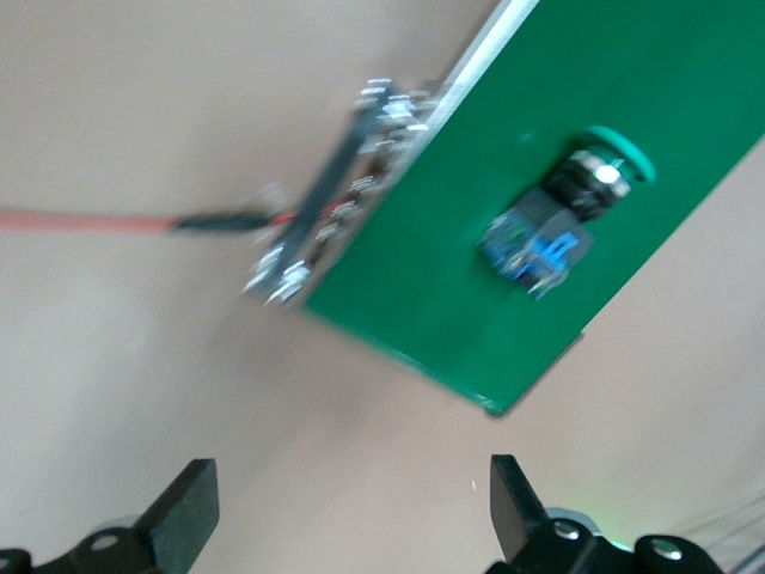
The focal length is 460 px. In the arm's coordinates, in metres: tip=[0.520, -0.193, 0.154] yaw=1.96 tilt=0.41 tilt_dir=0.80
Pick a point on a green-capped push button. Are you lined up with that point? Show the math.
Green-capped push button: at (571, 221)
Spot straight below the gripper: (335, 330)
Offset right in the picture ≈ 0.120 m
Offset up in the picture ≈ 0.056 m
Picture right, in the arm's axes = (cos(yaw), sin(yaw)) = (cos(1.96), sin(1.96)) = (-0.379, 0.925)
Picture up, in the arm's axes = (-sin(yaw), cos(yaw)) = (-0.925, -0.379)
Move = offset right · picture right + offset up · picture up = 0.120 · (-0.379, 0.925) + 0.056 · (-0.925, -0.379) = (-0.097, 0.090) m
New position = tip + move = (0.520, -0.193) + (-0.097, 0.090) = (0.423, -0.103) m
Length of the move = √((-0.097)² + 0.090²) = 0.132 m
Lined up (within 0.02 m)? 0.132 ≥ 0.02, so no
